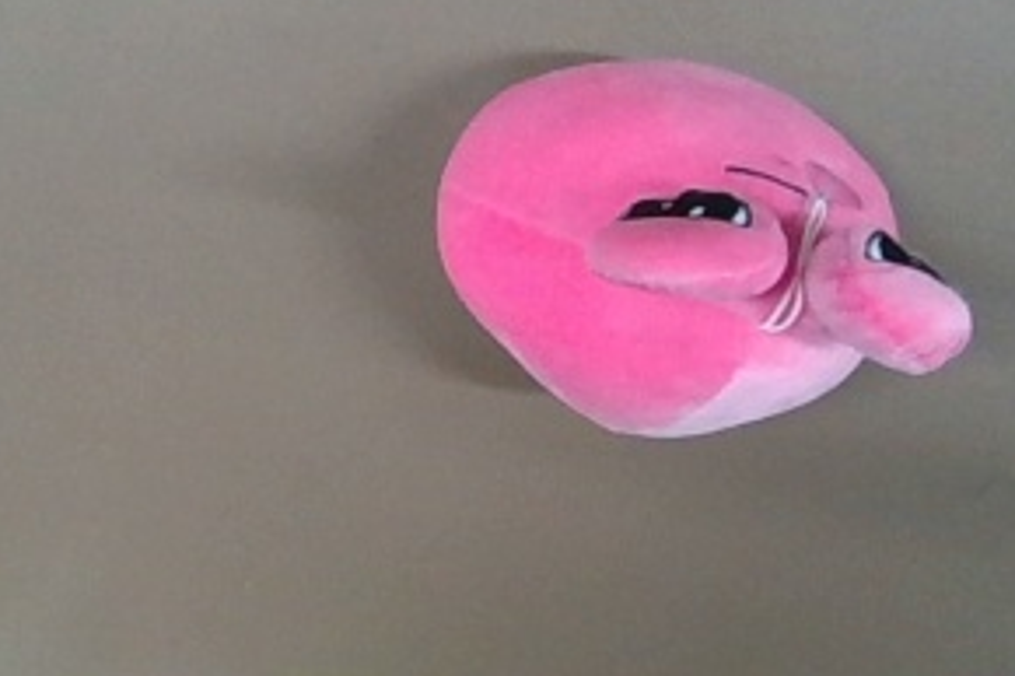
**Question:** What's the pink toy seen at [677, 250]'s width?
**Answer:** 0.166 m

